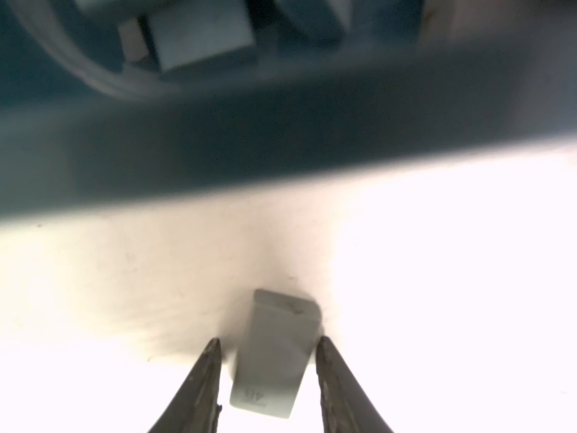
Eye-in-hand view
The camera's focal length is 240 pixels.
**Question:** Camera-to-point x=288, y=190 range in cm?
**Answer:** 7.4

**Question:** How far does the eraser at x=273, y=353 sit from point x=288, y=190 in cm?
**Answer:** 5.1

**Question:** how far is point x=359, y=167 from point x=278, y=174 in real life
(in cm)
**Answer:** 2.4

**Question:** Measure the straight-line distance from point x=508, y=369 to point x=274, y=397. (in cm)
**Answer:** 8.5

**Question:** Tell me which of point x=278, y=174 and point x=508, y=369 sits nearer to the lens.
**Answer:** point x=278, y=174

